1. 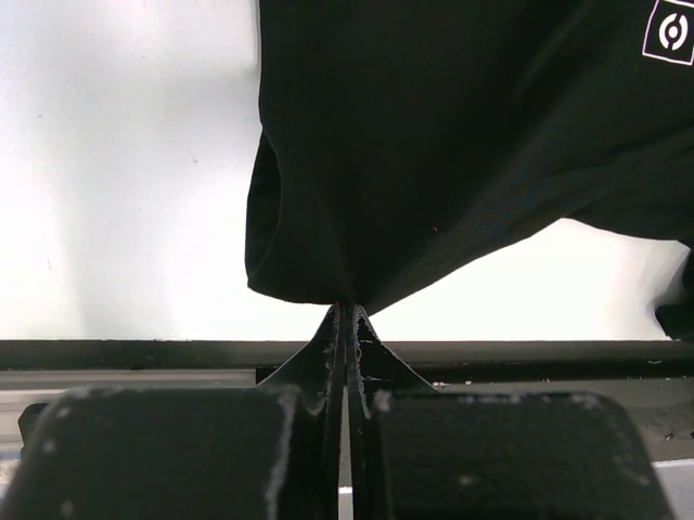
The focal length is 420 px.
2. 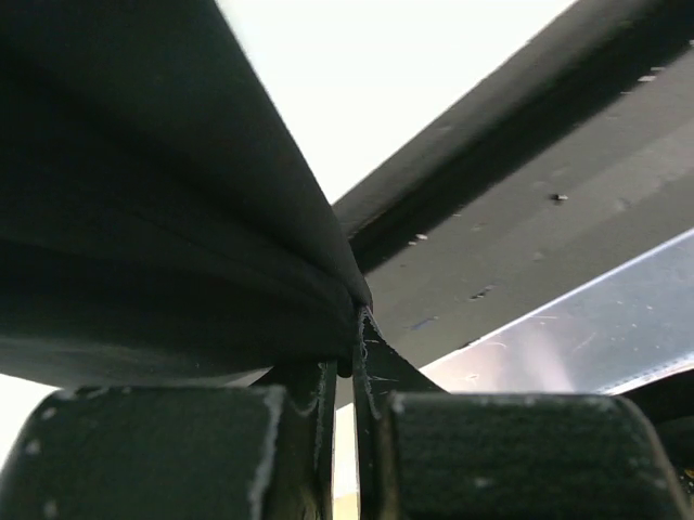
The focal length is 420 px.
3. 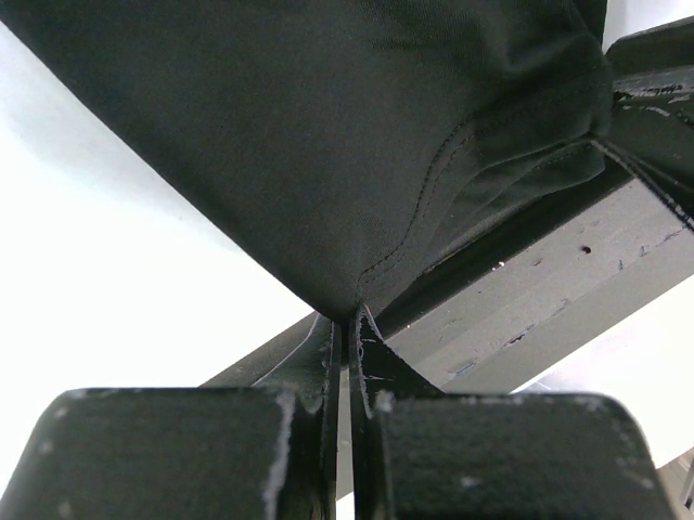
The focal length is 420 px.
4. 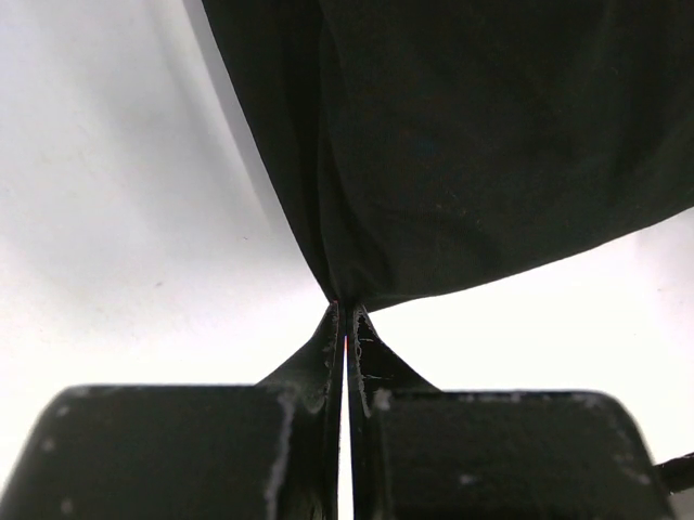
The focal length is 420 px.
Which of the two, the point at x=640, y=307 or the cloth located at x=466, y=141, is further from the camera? The point at x=640, y=307.
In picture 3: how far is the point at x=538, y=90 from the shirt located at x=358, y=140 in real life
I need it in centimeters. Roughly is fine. 7 cm.
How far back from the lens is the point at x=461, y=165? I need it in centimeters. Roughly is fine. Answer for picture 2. 15 cm.
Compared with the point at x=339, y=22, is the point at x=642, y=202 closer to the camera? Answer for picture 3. No.
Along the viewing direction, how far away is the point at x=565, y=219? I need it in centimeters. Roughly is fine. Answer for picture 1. 30 cm.
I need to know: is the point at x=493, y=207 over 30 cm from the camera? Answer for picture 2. No.
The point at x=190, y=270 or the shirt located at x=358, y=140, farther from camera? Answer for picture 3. The point at x=190, y=270.
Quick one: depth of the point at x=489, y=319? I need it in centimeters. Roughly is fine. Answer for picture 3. 23 cm.
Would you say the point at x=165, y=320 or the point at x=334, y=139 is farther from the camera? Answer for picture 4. The point at x=165, y=320.
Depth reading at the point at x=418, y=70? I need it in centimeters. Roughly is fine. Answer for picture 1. 23 cm.
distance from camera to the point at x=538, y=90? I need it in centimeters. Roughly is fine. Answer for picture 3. 14 cm.
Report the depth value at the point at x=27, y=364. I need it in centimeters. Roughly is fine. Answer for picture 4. 17 cm.
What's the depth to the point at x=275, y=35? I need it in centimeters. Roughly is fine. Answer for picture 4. 13 cm.
